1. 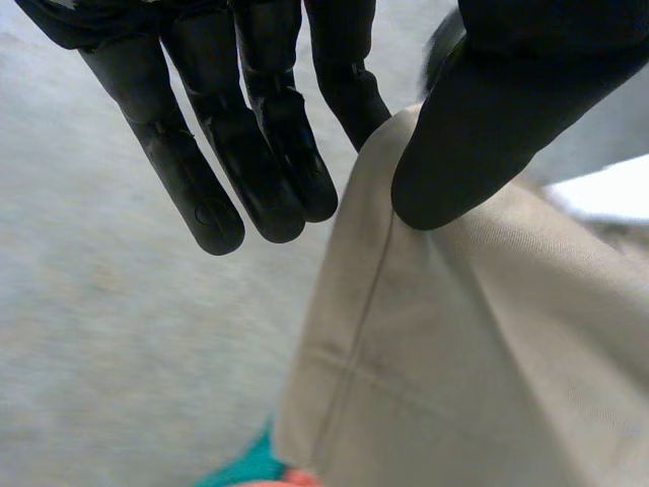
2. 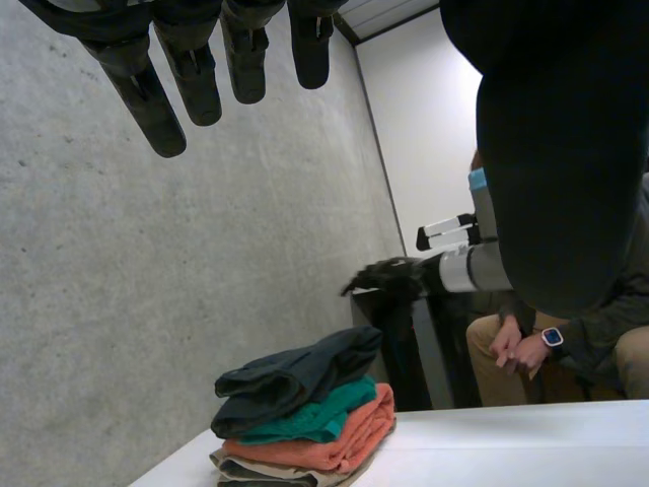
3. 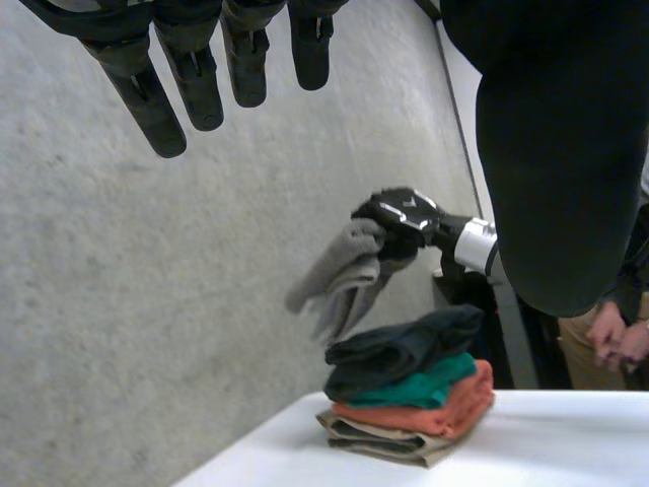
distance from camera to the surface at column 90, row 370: 61.2 centimeters
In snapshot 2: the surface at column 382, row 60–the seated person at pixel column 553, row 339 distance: 240.3 centimeters
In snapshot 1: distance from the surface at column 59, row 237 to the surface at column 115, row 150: 16.4 centimeters
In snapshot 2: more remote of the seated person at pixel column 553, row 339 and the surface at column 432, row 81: The surface at column 432, row 81
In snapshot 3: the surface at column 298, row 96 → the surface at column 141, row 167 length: 62.5 centimeters
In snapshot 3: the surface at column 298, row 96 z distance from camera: 122.2 centimeters
